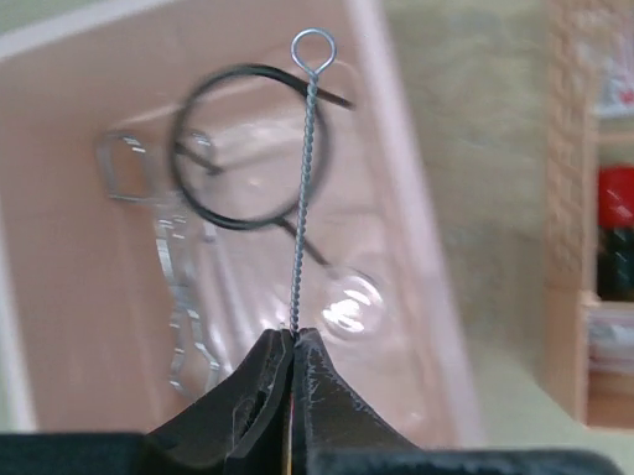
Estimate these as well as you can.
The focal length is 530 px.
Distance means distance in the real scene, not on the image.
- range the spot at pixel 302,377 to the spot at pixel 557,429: 12.0 inches
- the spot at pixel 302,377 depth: 4.0 inches
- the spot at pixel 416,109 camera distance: 14.7 inches
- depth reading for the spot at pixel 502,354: 13.8 inches
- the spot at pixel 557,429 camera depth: 13.5 inches
